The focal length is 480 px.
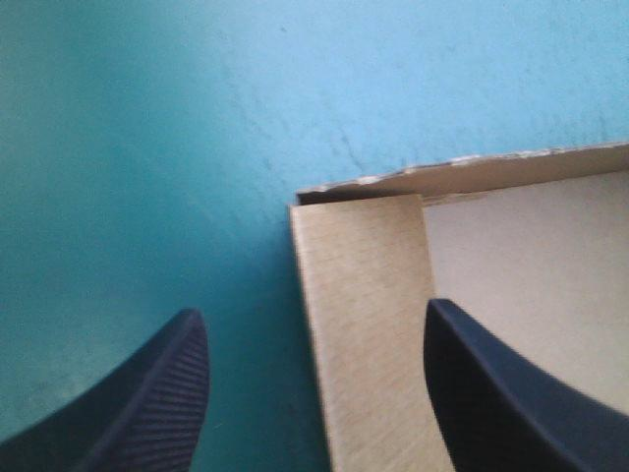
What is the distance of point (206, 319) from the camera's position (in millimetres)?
279

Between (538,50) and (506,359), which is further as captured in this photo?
(538,50)

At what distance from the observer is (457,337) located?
9.6 centimetres

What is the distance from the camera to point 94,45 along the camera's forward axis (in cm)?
28.6

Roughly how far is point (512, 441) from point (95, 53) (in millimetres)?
292

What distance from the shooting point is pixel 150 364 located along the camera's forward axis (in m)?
0.089

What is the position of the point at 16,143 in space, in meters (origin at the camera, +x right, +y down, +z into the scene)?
(-0.169, -0.040, 0.282)

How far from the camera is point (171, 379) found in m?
0.092

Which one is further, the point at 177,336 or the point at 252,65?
the point at 252,65

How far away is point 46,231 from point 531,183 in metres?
0.276

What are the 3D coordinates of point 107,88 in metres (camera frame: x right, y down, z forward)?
(-0.118, -0.072, 0.285)

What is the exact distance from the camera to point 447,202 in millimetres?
283

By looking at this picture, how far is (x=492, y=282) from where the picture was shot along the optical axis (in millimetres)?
281

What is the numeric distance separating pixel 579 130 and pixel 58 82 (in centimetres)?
30.6

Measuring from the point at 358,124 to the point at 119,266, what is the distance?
161mm

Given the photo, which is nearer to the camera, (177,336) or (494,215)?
(177,336)

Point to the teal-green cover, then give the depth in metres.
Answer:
[147,147], 0.284 metres

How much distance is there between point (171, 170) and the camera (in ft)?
0.930
